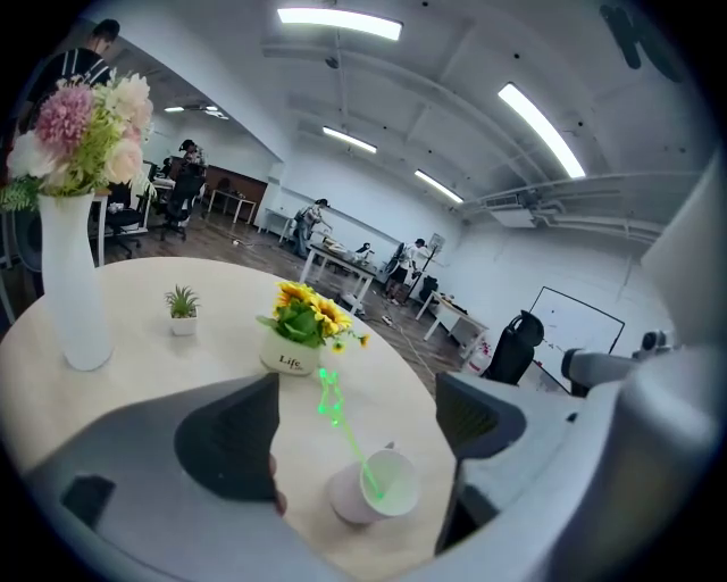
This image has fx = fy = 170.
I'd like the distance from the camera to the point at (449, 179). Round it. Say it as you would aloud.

three hundred thirty-seven centimetres

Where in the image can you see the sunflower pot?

(298, 342)

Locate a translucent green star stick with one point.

(337, 413)

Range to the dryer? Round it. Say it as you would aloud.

can't see any dryer

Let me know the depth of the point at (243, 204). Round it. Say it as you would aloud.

four hundred ten centimetres

